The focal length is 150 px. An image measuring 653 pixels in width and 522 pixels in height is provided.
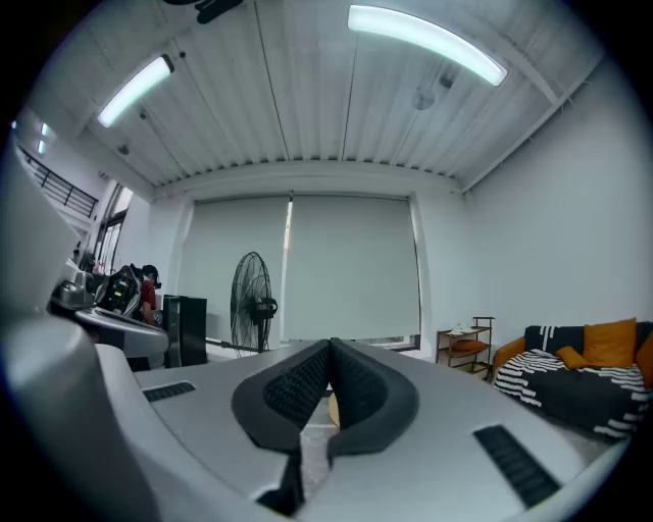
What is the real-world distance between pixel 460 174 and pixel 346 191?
6.794 ft

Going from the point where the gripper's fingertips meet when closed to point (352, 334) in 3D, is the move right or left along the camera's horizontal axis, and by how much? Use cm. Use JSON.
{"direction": "right", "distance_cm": 29.9}

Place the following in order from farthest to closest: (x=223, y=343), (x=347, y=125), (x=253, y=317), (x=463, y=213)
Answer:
1. (x=463, y=213)
2. (x=223, y=343)
3. (x=347, y=125)
4. (x=253, y=317)

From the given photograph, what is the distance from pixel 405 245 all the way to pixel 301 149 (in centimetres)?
200.8

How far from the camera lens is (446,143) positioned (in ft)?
4.879

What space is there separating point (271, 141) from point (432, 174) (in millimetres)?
2487

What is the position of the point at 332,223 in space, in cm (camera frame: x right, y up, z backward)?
(3.9, 53.3, -213.9)

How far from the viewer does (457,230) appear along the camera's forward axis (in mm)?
1964

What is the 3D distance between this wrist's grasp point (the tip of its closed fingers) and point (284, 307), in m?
1.927

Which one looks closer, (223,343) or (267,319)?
(267,319)

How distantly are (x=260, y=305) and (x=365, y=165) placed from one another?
224.0 cm

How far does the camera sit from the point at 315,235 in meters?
2.092

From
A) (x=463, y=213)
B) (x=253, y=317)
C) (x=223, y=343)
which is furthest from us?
(x=463, y=213)

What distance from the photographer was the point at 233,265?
1.959 metres

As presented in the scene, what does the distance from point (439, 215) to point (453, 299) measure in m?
1.245

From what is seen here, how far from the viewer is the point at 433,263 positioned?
71.99 inches

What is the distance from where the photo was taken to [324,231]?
6.912 feet

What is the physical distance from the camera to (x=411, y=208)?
2.204 m

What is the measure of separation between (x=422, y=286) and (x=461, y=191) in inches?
74.46

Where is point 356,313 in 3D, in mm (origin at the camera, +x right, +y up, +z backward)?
(346, -664, -1885)

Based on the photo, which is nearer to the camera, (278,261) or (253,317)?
(253,317)

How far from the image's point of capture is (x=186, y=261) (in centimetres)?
194.1

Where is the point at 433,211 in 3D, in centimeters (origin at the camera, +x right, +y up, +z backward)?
(157.2, 75.7, -201.9)

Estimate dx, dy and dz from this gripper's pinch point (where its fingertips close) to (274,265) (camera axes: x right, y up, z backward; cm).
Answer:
(-71.7, -0.3, -187.5)

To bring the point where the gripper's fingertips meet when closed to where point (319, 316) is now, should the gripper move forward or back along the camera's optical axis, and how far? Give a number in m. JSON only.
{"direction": "forward", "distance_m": 1.754}

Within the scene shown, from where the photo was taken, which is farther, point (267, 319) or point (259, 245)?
point (259, 245)

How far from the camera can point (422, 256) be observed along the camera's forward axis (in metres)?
1.951
